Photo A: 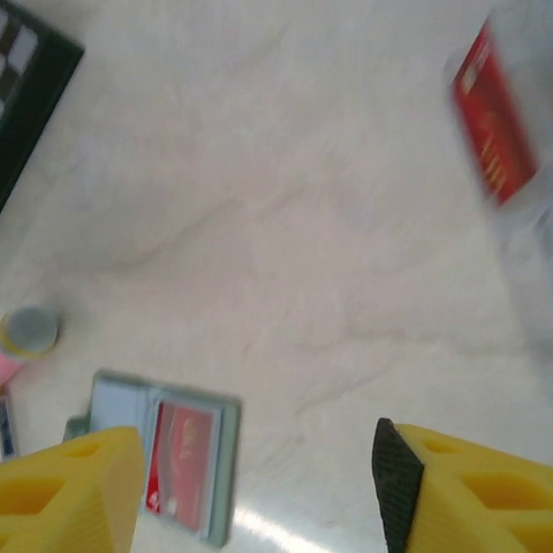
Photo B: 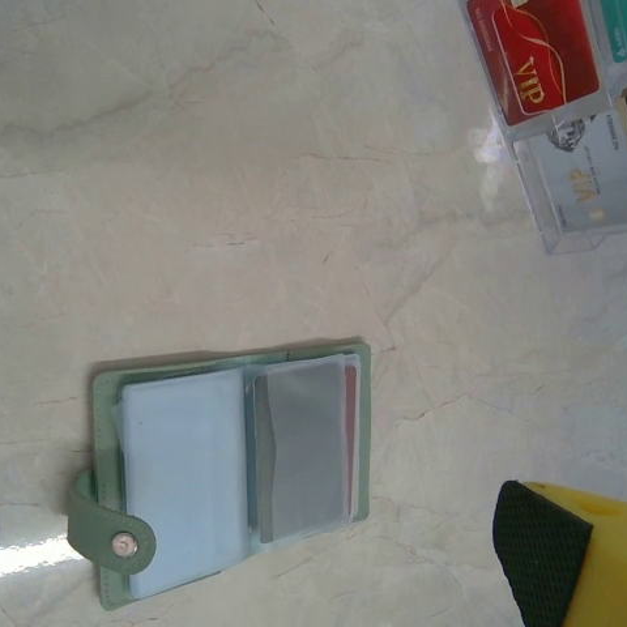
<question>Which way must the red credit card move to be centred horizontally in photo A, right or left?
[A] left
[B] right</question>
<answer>B</answer>
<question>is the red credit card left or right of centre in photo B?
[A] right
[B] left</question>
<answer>A</answer>
